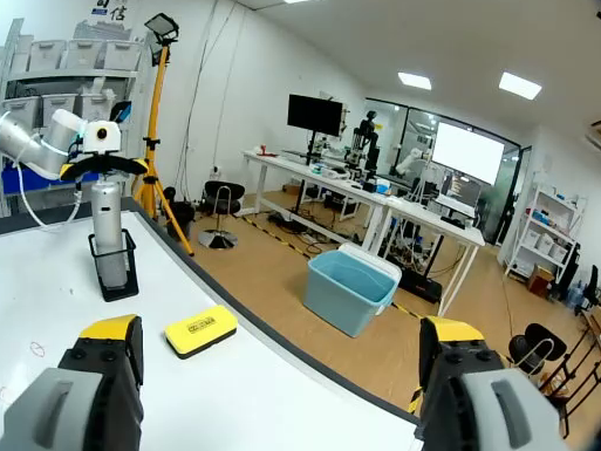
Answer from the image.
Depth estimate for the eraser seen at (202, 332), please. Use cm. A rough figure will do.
~31 cm

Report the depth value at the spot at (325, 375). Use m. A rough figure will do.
~0.32 m

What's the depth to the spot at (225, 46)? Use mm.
~2259 mm

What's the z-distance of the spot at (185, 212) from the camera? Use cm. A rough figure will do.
~201 cm

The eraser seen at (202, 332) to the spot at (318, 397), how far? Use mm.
~188 mm

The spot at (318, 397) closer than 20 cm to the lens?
Nope

